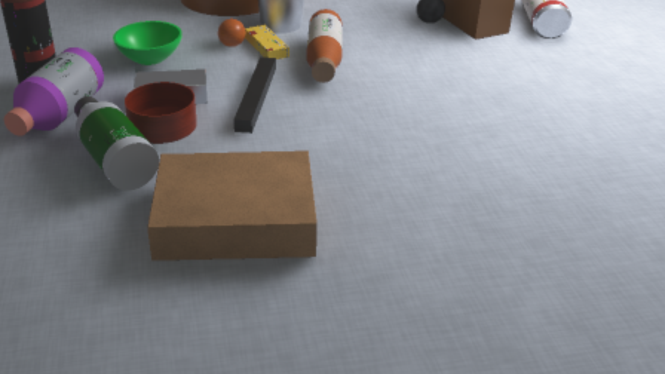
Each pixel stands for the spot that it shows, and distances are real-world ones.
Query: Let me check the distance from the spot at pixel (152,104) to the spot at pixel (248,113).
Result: approximately 128 millimetres
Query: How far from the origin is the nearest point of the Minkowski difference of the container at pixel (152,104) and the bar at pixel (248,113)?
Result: approximately 47 millimetres
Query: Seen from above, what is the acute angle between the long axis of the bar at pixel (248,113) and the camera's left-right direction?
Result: approximately 84 deg
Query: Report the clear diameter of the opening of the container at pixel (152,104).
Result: approximately 80 millimetres
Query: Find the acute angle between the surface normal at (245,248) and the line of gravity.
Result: approximately 90 deg
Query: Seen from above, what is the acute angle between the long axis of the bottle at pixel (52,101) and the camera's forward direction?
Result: approximately 15 deg
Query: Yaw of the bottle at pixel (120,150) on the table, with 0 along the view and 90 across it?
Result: approximately 37 deg
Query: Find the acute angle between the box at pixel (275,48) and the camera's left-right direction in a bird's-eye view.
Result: approximately 62 deg
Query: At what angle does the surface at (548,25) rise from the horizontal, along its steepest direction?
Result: approximately 90 deg
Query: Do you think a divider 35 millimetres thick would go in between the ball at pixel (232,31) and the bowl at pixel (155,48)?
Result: yes
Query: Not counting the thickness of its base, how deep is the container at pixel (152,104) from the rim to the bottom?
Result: approximately 33 millimetres
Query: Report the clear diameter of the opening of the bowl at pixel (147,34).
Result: approximately 87 millimetres
